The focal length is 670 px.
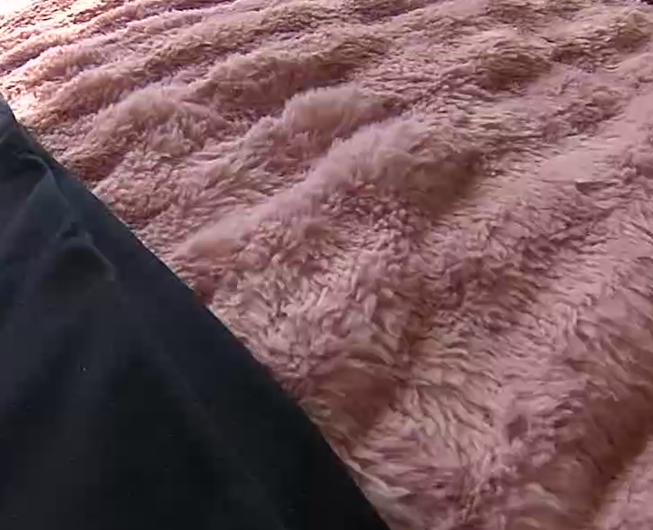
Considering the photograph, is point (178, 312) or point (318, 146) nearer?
point (178, 312)

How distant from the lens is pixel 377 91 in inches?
14.54

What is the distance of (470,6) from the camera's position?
0.471 m

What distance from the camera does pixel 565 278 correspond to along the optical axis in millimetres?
234

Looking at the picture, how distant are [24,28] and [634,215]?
519 mm

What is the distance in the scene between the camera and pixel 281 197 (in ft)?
0.935

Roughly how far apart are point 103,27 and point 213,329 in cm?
38.4

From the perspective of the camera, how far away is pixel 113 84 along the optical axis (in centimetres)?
39.4

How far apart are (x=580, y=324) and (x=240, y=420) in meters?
0.113

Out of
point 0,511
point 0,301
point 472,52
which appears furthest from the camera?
point 472,52

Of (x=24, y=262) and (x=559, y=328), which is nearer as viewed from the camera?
(x=559, y=328)

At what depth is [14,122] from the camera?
0.365 m

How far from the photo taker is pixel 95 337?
228 mm

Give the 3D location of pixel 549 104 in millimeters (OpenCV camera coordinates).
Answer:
(120, -90, 350)

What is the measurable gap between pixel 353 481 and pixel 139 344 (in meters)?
0.089

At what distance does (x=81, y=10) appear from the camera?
0.550m

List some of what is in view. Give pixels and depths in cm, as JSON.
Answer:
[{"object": "fluffy pink plush blanket", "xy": [576, 236], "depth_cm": 25.3}]

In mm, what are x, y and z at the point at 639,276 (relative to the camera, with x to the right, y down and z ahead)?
(113, 0, 228)
